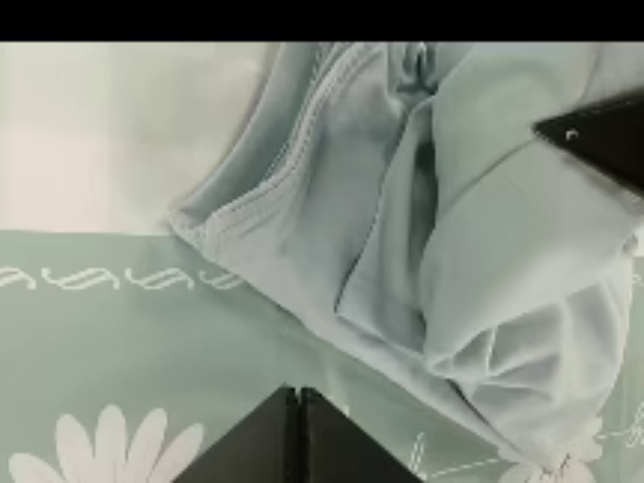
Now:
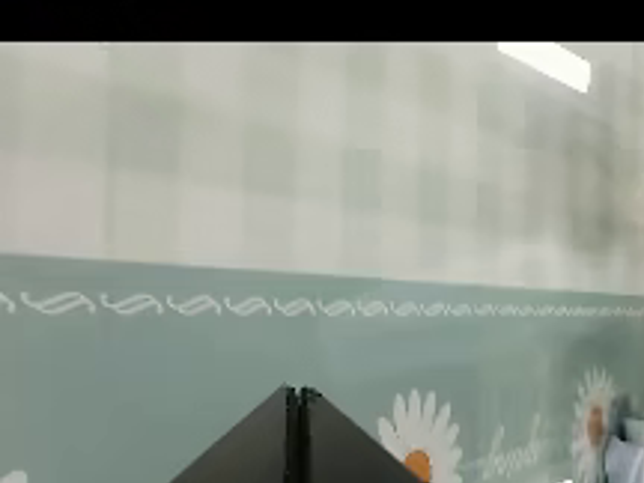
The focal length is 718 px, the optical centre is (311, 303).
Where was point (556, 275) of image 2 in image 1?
out of view
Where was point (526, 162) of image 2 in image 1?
out of view
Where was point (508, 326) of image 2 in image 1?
out of view
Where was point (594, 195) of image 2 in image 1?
out of view
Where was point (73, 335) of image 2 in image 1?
[240, 304]
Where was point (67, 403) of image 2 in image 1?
[235, 364]
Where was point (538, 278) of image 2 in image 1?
out of view
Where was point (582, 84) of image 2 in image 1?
out of view
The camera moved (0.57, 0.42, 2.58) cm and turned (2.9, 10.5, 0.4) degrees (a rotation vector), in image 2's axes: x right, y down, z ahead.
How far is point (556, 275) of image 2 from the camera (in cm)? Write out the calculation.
In image 1: out of view, so can't triangulate
Depth by eye ≈ 62.3 cm
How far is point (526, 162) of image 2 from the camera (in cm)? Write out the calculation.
In image 1: out of view, so can't triangulate
Depth by eye ≈ 58.2 cm
